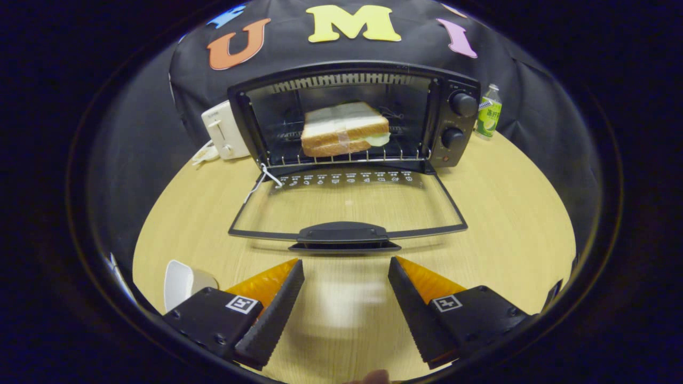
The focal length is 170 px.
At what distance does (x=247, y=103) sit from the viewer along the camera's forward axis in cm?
17.2

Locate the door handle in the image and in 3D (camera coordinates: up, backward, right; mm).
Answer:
(344, 235), at (-41, -169, -1)

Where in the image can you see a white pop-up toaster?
(224, 129)

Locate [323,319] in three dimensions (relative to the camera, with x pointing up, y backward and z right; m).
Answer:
(-0.129, -0.124, -0.021)

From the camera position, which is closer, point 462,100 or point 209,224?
point 462,100

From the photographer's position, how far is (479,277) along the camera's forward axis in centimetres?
13.8

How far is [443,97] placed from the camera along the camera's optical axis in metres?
0.16

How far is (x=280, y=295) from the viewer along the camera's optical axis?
0.09 meters

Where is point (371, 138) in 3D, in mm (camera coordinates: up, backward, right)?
(81, -190, 29)

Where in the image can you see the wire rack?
[341,156]

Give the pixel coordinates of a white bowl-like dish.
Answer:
(184, 283)

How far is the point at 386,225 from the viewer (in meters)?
0.21

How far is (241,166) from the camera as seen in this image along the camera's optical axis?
33.5 centimetres

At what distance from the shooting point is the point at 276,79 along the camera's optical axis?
0.14 m

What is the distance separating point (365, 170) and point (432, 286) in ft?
0.77

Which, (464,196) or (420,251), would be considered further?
(464,196)

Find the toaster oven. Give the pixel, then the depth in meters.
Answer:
(352, 120), 0.193 meters

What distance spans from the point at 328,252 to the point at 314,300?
60 millimetres

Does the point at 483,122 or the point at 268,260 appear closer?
the point at 268,260

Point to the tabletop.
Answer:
(507, 213)

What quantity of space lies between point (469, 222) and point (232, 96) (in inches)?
14.70

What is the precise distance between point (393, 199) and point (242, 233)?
20.4 centimetres

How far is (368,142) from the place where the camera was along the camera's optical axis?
0.19 metres
